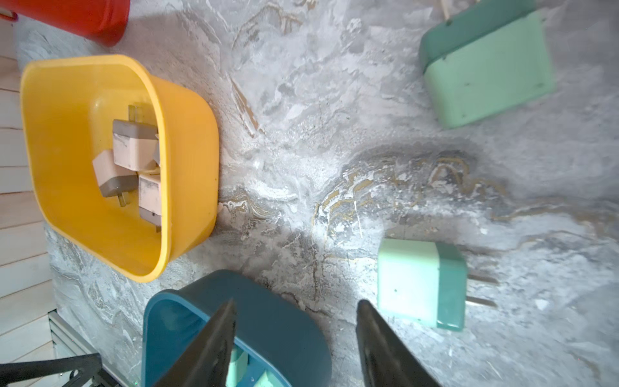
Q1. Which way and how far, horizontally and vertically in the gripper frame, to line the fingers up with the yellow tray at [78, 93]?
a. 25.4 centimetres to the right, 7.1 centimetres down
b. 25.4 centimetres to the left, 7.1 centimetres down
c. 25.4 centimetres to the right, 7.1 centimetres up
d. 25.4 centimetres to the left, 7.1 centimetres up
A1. d

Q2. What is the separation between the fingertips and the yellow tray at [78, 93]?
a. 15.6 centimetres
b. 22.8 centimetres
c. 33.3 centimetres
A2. c

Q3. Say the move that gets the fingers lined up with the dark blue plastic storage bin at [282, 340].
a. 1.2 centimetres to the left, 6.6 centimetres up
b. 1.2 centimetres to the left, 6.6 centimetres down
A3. b

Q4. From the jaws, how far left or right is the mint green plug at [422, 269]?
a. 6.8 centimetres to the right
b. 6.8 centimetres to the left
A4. a

